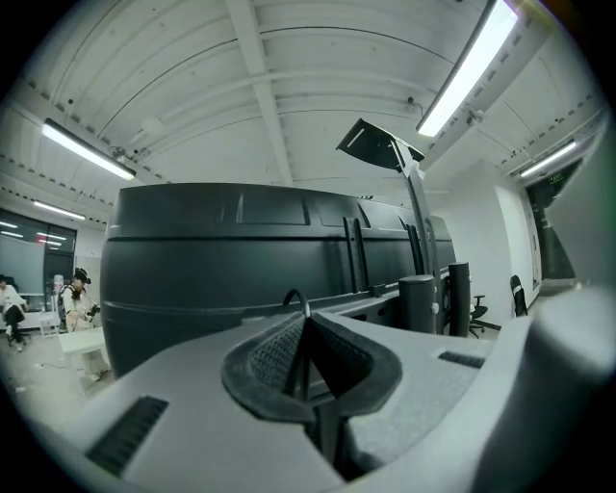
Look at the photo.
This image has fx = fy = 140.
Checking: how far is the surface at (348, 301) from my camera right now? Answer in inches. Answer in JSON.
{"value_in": 7.0}
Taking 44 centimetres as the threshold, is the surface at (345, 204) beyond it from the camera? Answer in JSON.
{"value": false}
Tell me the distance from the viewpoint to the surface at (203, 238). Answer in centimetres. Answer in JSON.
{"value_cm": 20.7}
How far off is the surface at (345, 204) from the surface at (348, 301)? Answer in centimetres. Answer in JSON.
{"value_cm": 24.0}
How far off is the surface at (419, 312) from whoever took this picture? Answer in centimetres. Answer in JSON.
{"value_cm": 15.0}
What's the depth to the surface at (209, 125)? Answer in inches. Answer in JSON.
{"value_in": 41.5}
